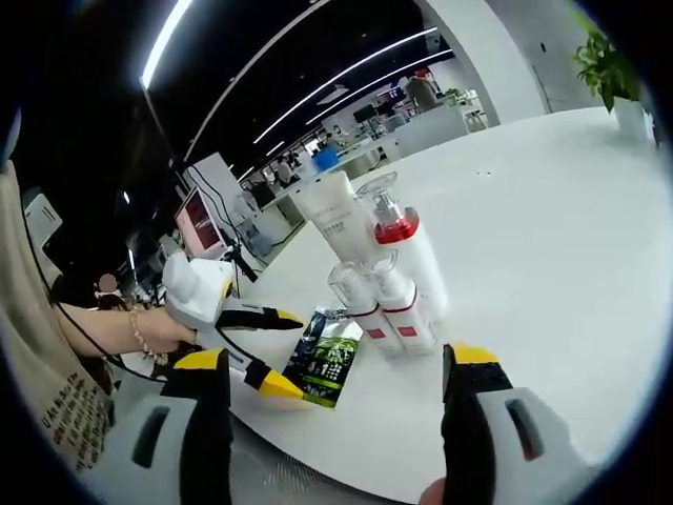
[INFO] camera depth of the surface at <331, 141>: 4.810 m
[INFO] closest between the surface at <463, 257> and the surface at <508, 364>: The surface at <508, 364>
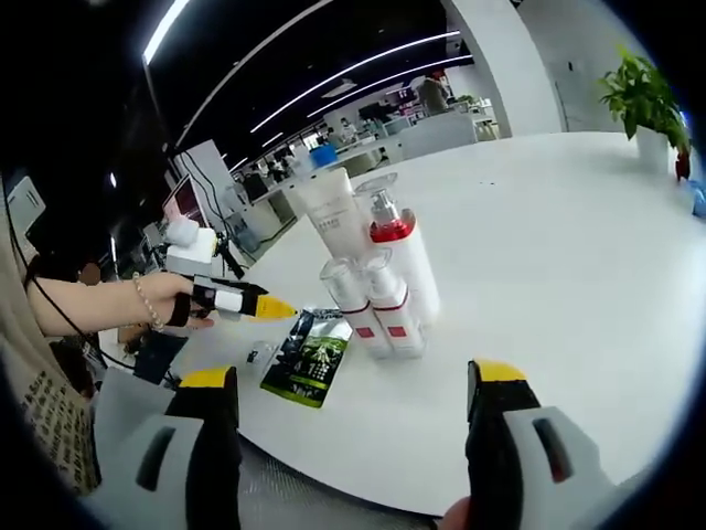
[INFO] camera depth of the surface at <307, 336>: 0.313 m
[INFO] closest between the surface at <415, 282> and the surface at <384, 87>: The surface at <415, 282>
